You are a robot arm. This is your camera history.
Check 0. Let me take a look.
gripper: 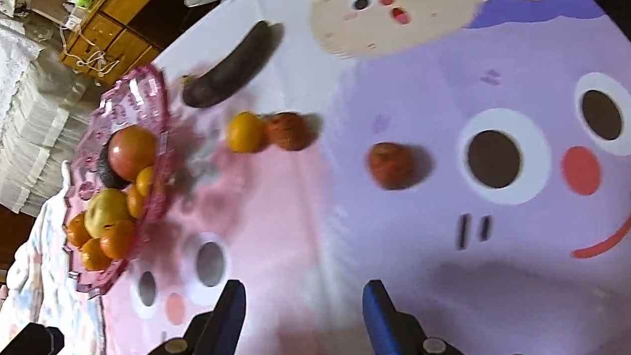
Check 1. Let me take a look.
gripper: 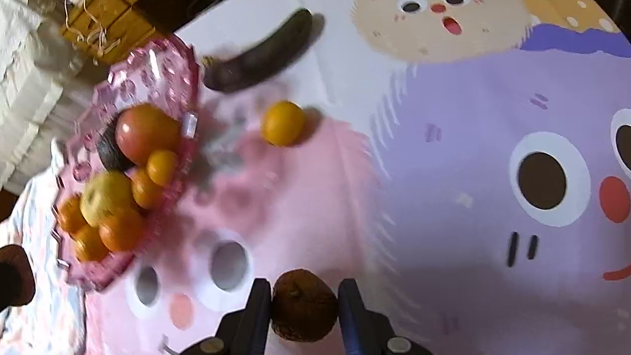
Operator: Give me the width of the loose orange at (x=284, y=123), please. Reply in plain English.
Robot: I'd estimate 0.03 m.
